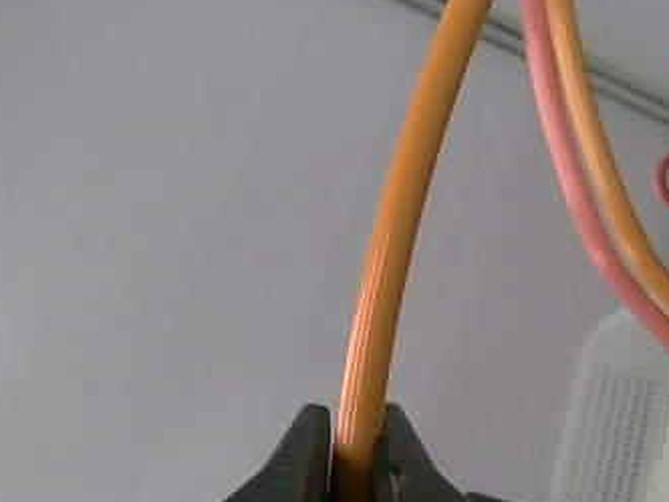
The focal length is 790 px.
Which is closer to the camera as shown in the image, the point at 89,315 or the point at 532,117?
the point at 89,315

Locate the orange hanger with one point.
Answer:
(404,200)

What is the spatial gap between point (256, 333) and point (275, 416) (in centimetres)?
9.9

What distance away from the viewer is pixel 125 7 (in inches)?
37.49

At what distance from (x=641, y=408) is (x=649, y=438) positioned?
38 mm

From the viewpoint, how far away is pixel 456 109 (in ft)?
3.30

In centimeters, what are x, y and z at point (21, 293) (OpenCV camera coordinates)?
(-34.8, 4.8, 89.2)

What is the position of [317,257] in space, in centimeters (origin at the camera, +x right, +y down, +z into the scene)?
(-1.9, 0.9, 94.9)

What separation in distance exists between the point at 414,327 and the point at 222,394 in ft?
0.80

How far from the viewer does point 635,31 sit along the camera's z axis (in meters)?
0.92

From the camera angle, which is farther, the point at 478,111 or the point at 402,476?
the point at 478,111

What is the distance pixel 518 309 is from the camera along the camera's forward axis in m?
0.99

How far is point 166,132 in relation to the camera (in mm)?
941

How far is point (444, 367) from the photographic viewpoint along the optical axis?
961 millimetres

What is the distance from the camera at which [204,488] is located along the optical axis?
89.3 centimetres

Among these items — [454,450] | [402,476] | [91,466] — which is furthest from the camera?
[454,450]

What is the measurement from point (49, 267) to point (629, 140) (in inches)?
29.30

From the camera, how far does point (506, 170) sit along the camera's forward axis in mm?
1007
